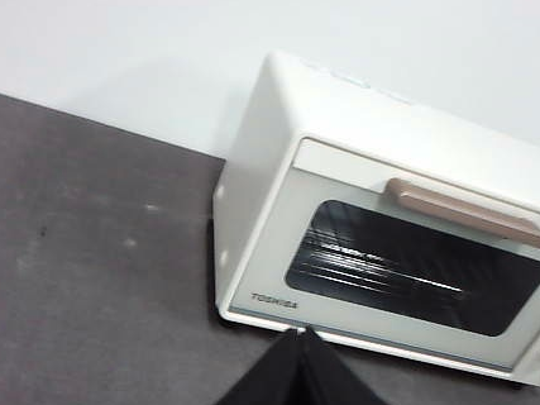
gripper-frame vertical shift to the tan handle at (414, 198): 1.9 inches down
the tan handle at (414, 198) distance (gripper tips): 11.5 inches
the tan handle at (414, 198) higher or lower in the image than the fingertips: higher
